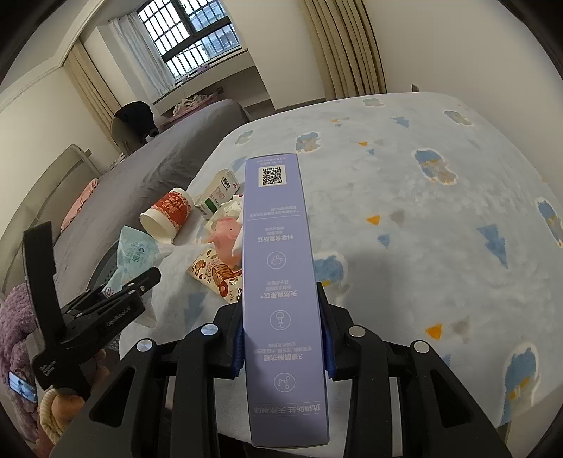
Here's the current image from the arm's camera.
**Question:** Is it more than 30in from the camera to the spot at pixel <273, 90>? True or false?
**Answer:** True

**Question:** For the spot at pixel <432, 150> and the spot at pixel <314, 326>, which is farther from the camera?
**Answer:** The spot at pixel <432, 150>

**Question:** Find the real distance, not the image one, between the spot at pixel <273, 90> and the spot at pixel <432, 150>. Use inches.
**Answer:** 74.9in

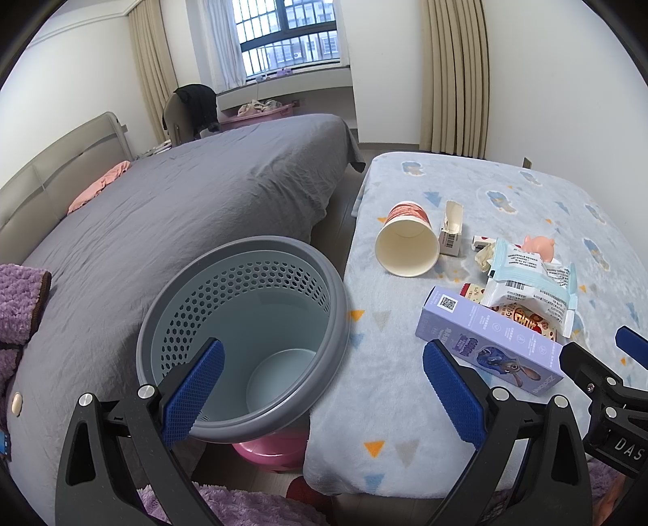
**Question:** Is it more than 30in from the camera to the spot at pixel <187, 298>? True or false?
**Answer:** False

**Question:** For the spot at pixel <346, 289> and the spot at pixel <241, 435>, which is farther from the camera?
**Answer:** The spot at pixel <346, 289>

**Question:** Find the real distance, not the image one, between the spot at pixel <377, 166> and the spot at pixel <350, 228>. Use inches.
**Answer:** 24.0in

